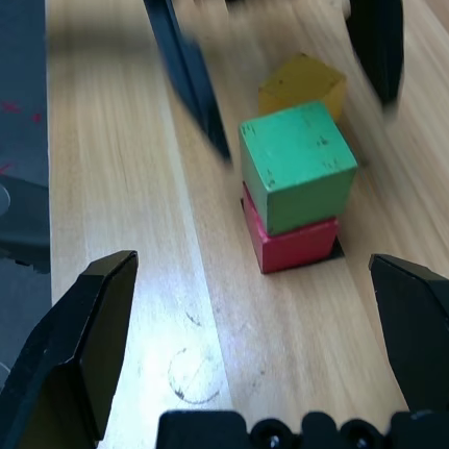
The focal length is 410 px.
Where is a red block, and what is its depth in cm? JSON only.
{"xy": [309, 244], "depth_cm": 21.7}
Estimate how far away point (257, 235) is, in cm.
21.7
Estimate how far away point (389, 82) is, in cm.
18.1
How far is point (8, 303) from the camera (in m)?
1.120
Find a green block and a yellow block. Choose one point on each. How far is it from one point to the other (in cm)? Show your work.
Green block: at (298, 158), depth: about 18.0 cm
Yellow block: at (304, 80), depth: about 25.4 cm
Difference across the image: about 6.7 cm
Depth difference = 25.4 - 18.0 = 7.4 cm
Distance = sqrt(difference across the image^2 + depth difference^2) = sqrt(6.7^2 + 7.4^2) = 10.0 cm
